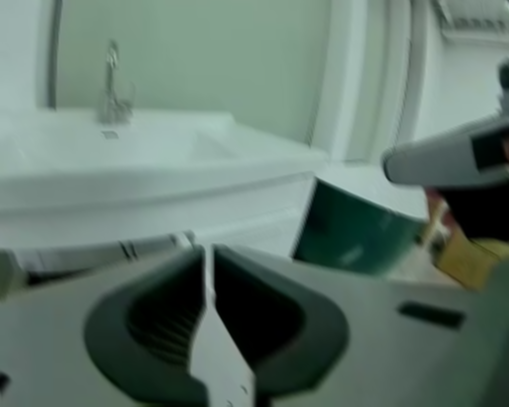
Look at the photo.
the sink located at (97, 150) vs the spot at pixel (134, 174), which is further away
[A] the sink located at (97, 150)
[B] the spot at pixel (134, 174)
[A]
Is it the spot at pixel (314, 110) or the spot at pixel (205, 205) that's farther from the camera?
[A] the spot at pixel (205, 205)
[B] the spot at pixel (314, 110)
[B]
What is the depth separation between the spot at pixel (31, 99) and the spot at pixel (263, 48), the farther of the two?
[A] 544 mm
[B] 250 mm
[A]
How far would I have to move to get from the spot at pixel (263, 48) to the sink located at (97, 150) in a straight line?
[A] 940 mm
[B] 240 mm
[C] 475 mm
[A]
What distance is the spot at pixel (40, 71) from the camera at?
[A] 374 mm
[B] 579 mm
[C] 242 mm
[A]
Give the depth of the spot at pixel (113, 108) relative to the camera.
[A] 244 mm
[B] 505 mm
[B]
